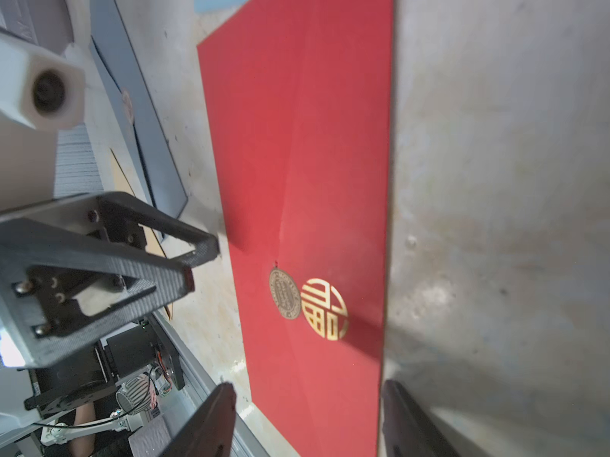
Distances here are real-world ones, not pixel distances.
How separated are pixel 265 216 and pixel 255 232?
1.3 cm

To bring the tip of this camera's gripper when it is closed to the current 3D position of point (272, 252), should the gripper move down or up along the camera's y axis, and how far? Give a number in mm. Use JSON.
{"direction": "up", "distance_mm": 44}

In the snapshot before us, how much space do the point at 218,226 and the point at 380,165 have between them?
0.116 meters

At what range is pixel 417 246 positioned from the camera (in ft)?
0.231

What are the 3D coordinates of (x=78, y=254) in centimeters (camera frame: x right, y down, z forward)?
(-9.7, 1.0, 11.1)

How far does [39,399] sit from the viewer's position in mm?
306

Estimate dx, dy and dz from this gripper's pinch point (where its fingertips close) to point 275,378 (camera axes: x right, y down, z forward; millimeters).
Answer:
(-20, 29, 59)

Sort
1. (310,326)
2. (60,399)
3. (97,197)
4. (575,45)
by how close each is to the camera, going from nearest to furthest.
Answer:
(575,45) → (310,326) → (97,197) → (60,399)

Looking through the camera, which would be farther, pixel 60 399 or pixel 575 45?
pixel 60 399

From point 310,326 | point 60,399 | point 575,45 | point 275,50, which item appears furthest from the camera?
point 60,399

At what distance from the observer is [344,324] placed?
98mm

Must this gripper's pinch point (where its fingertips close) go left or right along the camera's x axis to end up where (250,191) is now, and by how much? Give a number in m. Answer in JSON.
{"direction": "left", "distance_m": 0.029}

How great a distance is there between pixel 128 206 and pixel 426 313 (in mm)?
170

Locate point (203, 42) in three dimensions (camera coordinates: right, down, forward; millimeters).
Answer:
(-47, -80, 125)

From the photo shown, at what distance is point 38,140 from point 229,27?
116 mm

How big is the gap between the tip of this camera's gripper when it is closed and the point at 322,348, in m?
0.021

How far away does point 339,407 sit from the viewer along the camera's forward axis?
0.112m

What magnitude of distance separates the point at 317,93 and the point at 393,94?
0.088 ft

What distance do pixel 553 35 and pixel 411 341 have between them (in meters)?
0.073

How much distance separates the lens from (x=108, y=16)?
21.4 cm

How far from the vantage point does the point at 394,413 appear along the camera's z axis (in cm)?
7.7

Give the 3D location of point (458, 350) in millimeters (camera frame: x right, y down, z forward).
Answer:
(42, 31, 68)

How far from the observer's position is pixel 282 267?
0.393 feet

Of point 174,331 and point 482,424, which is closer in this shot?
point 482,424

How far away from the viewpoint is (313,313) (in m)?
0.111

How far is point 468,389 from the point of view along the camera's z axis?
6.8 cm
